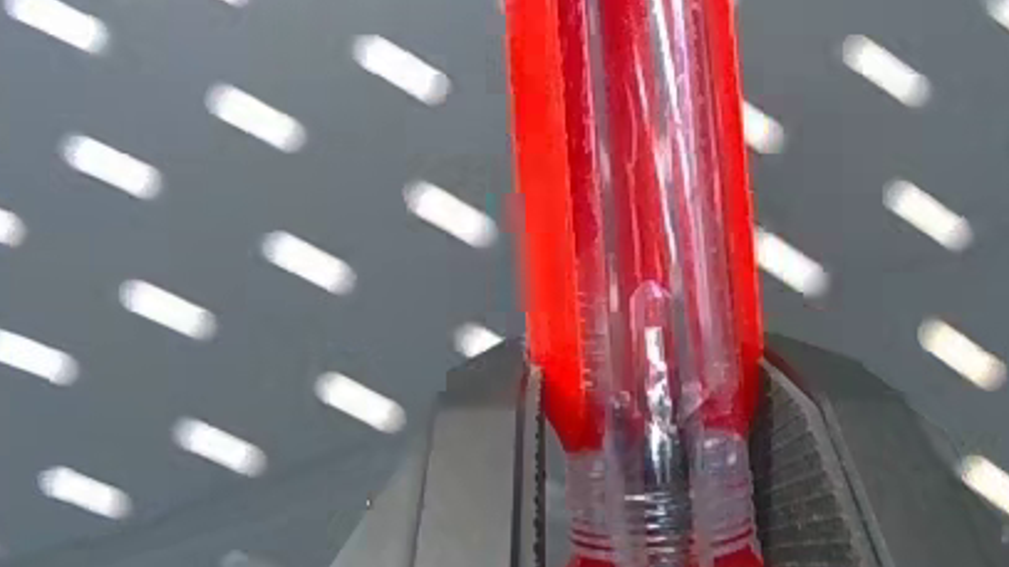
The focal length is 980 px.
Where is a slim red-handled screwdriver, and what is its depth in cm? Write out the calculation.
Position in the image: (645, 328)
Edges: (529, 326), (757, 310)
Size in pixels = sqrt((757 - 529)**2 + (326 - 310)**2) = 229 px
Real size ~ 2.2 cm
Distance from the camera = focal length * real size / size in pixels = 980 * 2.2 / 229 = 9.4 cm
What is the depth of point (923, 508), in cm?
6.8
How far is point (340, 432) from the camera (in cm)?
15.6
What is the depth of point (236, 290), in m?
0.156
